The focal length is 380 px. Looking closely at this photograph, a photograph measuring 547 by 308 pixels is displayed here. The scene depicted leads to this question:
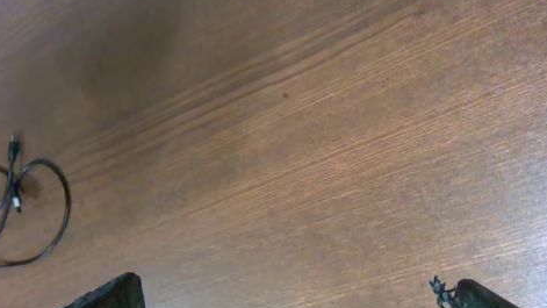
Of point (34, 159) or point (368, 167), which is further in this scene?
point (34, 159)

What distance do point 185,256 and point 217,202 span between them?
0.201 ft

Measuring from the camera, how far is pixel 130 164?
373mm

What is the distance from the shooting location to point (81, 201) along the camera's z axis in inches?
15.64

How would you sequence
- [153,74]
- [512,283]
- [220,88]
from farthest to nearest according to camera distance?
[153,74] > [220,88] > [512,283]

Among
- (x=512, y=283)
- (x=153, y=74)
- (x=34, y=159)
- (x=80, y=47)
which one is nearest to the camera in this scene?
(x=512, y=283)

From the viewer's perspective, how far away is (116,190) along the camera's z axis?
380 millimetres

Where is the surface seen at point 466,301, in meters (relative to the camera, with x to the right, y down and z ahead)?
(0.045, 0.034, 0.084)

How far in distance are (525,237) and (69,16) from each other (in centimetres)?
45.7

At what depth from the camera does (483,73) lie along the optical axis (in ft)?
0.83

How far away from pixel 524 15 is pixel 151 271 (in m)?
0.37

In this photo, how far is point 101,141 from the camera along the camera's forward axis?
386mm

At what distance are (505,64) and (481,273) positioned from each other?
0.487 feet

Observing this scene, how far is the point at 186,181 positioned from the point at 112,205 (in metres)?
0.09

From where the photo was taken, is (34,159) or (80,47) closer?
(80,47)

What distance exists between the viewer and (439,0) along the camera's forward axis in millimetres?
265

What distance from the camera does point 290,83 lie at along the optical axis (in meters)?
0.31

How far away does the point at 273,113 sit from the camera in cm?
31.6

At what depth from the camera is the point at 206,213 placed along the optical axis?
0.34 m

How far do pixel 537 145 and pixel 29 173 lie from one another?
479mm

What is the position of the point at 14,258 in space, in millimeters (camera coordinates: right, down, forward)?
(-286, 116, 436)

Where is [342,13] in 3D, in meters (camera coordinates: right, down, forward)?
(0.054, -0.110, 0.292)
